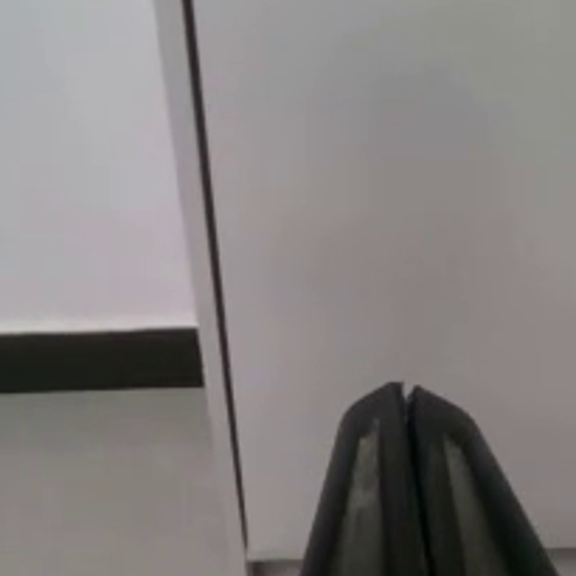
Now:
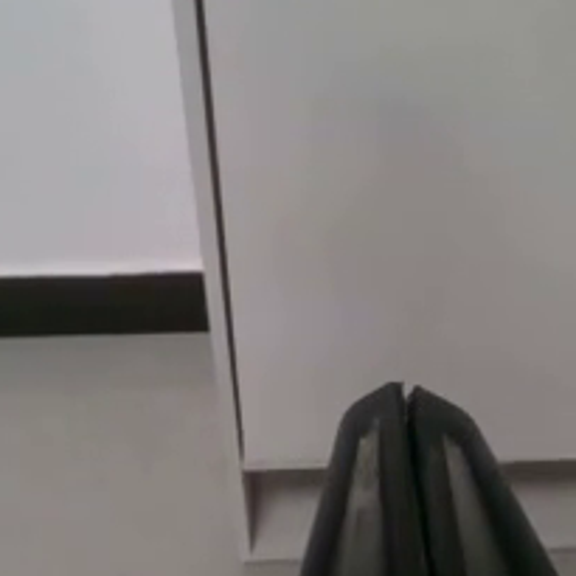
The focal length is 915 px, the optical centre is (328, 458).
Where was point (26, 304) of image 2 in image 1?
[16, 362]
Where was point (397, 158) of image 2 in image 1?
[413, 257]
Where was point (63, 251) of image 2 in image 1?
[54, 308]
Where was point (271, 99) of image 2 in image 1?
[271, 199]
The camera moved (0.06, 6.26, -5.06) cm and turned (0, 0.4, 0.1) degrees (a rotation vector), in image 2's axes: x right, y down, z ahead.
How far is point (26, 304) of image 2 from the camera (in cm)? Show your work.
Match in image 1: (16, 362)
Lens distortion: small
Corrected for the turn = (16, 362) rotated by (0, -0.4, -0.1) degrees = (9, 362)
Shift in y = 362 - 304 = 58 px
Pixels from centre = 362 - 458 = -96 px
Depth = (focal length · move down - pixels from centre · move ahead) / shift = (915 · 6.26 - (-96) · (-5.06)) / 58 = (5727.9 - 485.76) / 58 = 5242.14 / 58 = 90.4 cm
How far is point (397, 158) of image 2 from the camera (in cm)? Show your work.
Match in image 1: (413, 257)
Lens distortion: small
Corrected for the turn = (413, 257) rotated by (0, -0.4, -0.1) degrees = (406, 257)
Shift in y = 257 - 158 = 99 px
Pixels from centre = 257 - 458 = -201 px
Depth = (focal length · move down - pixels from centre · move ahead) / shift = (915 · 6.26 - (-201) · (-5.06)) / 99 = (5727.9 - 1017.06) / 99 = 4710.84 / 99 = 47.6 cm
